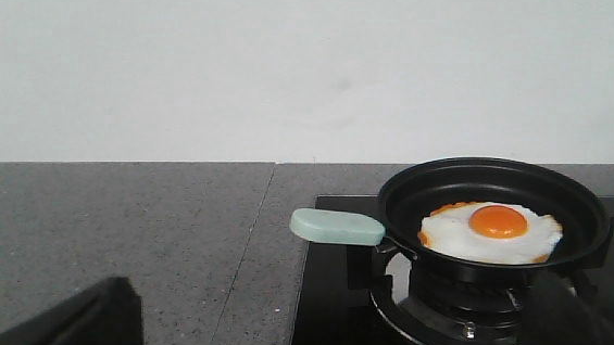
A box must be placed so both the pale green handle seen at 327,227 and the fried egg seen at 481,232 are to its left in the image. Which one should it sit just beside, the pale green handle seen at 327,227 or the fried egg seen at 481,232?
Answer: the fried egg
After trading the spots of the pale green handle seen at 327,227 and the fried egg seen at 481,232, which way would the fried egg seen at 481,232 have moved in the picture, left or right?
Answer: left
